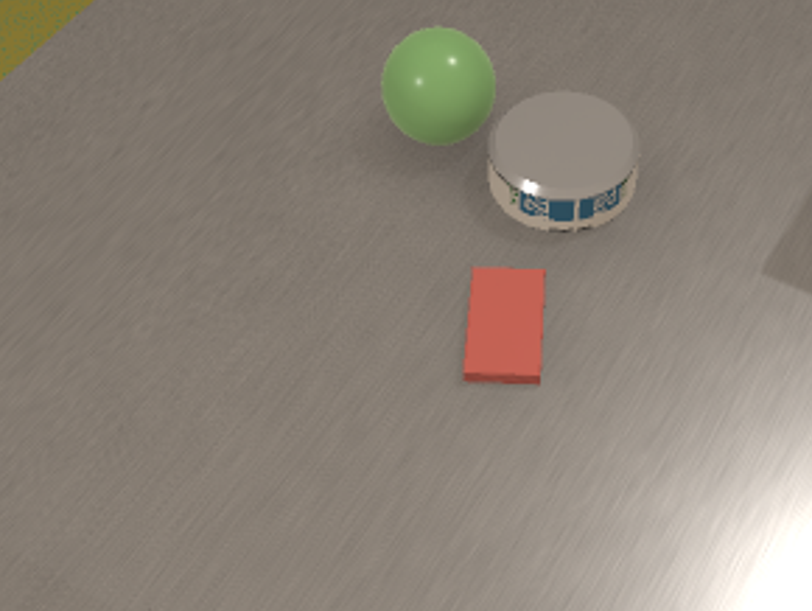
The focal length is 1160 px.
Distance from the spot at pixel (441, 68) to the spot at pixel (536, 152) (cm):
7.0
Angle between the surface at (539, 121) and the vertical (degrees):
90
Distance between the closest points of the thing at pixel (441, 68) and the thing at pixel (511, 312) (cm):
8.7
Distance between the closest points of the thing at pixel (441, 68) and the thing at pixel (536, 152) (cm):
0.9
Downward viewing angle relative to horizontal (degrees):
52
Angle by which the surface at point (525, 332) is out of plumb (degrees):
90
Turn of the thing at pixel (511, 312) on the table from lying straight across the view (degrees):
84
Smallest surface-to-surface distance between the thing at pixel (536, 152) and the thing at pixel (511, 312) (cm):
3.1
